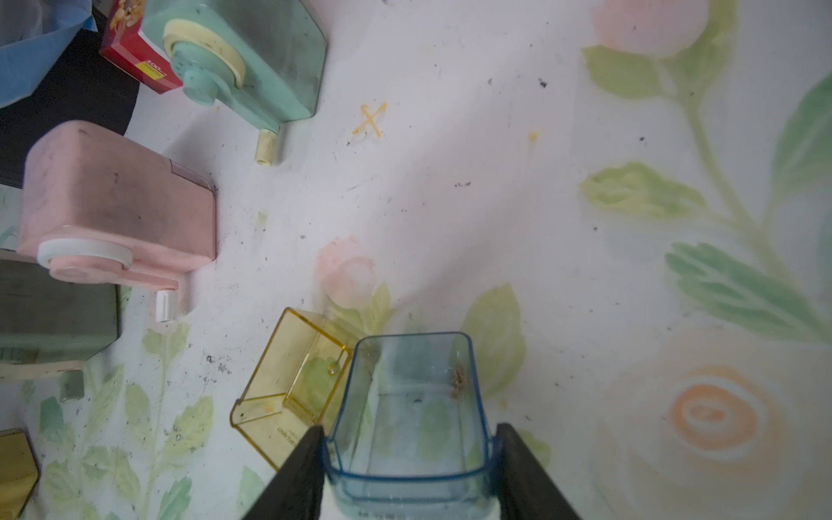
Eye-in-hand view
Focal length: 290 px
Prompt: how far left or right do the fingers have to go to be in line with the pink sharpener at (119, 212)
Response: The arm's lateral step to align the jaws with the pink sharpener at (119, 212) is 157 mm to the left.

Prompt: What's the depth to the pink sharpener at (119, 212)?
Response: As far as I can tell, the pink sharpener at (119, 212) is 157 mm from the camera.

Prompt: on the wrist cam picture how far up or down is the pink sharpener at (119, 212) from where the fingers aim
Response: In the gripper frame, the vertical correction needed to align with the pink sharpener at (119, 212) is 45 mm up.

